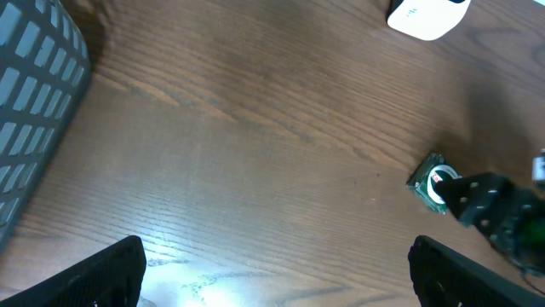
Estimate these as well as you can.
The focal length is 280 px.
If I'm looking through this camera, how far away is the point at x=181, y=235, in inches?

13.3 in.

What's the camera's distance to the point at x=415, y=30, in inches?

15.9 in.

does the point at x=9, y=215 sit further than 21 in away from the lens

No.

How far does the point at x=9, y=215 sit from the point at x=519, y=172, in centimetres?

70.1 cm.

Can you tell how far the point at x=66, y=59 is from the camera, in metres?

0.246 m.

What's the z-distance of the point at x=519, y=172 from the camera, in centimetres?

45.8 cm.

